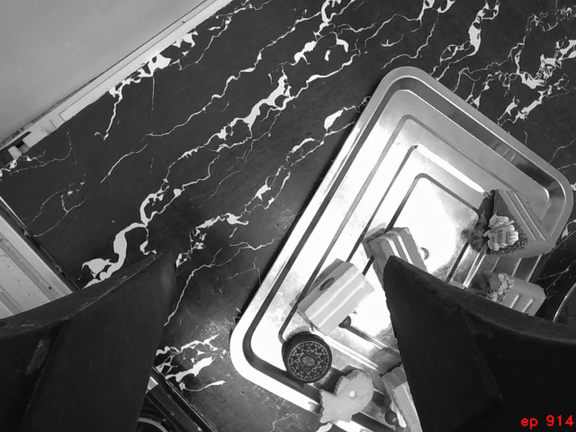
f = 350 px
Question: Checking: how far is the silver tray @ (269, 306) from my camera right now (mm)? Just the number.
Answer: 339

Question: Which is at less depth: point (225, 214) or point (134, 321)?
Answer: point (134, 321)

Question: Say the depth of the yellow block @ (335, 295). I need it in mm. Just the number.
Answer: 321

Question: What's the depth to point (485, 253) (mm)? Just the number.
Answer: 378

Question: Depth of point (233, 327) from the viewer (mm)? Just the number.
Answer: 334

